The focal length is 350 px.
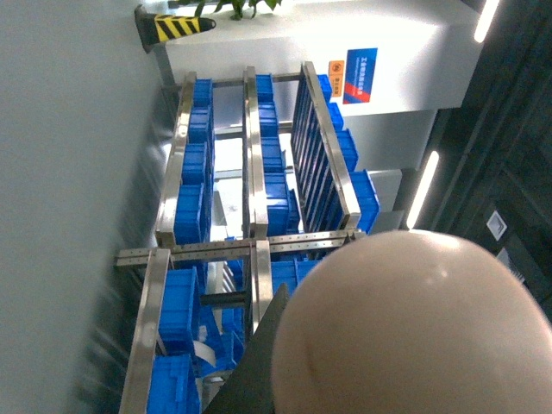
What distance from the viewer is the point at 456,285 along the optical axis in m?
0.072

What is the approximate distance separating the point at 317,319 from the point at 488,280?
3.7 centimetres

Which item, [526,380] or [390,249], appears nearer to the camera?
[526,380]

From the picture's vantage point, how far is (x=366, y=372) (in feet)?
0.217

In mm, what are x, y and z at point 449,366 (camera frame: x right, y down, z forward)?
(31, 28, 63)

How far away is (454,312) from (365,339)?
0.019 meters

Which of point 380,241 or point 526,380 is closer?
point 526,380

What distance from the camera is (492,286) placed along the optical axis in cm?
7.1

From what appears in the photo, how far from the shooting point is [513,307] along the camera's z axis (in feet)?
0.227

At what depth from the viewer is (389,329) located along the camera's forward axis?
0.069 meters

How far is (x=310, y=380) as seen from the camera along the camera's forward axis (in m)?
0.072

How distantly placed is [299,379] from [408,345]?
0.024 meters

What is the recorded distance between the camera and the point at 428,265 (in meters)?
0.076

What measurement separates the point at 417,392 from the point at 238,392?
0.040 metres

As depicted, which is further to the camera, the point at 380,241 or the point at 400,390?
the point at 380,241

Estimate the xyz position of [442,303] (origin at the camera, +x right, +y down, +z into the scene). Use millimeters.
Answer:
(32, 18, 70)

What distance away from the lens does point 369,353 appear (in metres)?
0.067

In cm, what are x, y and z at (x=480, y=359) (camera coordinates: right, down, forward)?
(3.7, 2.7, 6.4)

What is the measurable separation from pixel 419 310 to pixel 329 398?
25 millimetres

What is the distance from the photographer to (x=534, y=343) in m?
0.065

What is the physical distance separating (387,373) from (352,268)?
0.93 inches
